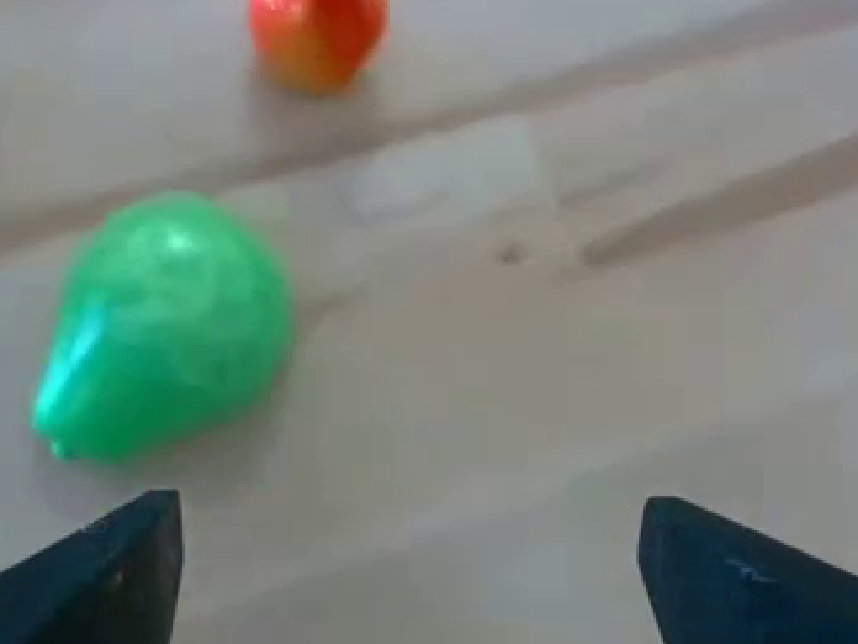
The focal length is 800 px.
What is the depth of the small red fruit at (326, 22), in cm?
17.4
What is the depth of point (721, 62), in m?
0.21
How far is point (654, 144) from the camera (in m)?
0.20
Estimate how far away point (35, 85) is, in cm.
18.2
